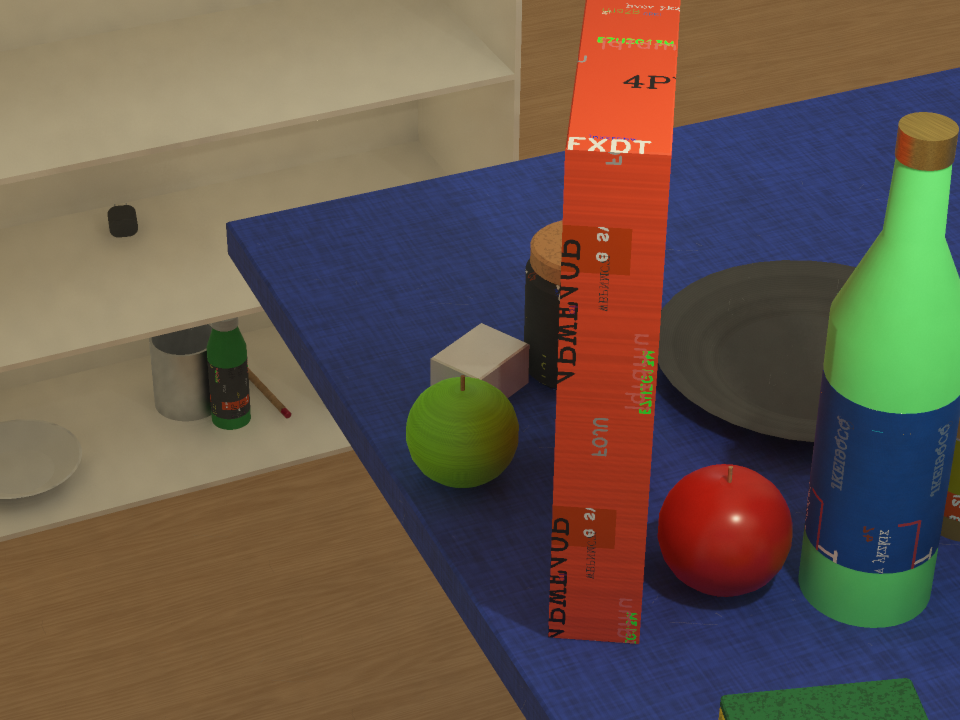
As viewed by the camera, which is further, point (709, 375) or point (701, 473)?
point (709, 375)

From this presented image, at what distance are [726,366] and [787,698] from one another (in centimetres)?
34.8

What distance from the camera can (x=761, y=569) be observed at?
125.1cm

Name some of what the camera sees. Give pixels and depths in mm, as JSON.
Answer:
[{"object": "block", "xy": [485, 360], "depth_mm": 1421}, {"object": "bottle", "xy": [889, 402], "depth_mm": 1175}]

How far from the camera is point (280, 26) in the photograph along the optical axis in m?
2.412

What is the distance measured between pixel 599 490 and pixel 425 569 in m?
1.166

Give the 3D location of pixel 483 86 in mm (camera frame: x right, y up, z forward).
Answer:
(4, 295, 2414)

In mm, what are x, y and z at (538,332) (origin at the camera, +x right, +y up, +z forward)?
(37, 18, 1427)

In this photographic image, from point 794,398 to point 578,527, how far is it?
0.283 metres

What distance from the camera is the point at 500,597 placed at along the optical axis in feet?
4.208

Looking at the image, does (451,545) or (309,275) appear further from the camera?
(309,275)

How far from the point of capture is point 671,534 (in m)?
1.258

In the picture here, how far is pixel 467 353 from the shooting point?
1.427m

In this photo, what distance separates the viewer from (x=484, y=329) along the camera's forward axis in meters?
1.449

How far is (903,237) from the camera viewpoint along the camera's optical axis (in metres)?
1.144

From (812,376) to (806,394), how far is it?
21 mm

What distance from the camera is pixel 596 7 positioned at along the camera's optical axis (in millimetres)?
1200

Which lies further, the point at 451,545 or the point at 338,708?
the point at 338,708
